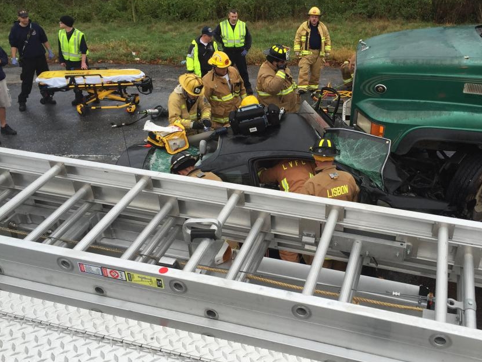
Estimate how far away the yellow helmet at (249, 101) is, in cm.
498.4
